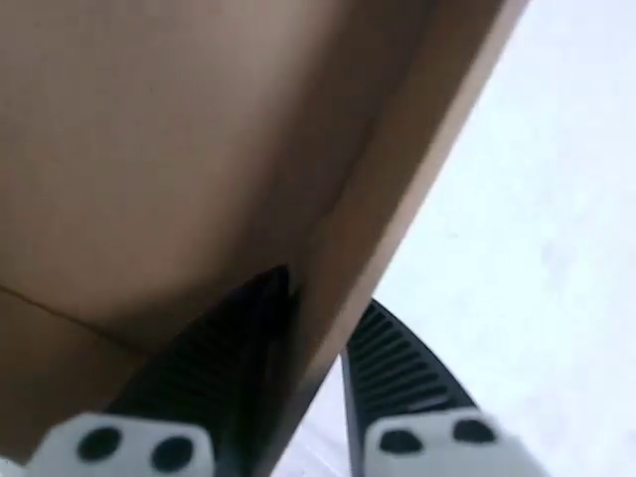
Prompt: closer one? the surface at column 532, row 439 / the cardboard box located at column 198, row 128
Response: cardboard box located at column 198, row 128

Prompt: closer one? the surface at column 226, row 371 / the surface at column 615, row 35
Response: surface at column 226, row 371

Prompt: Now find how far the surface at column 532, row 439 is from the cardboard box located at column 198, row 128. Report lengths in metres. No need to be exact. Digits only.
Response: 0.15

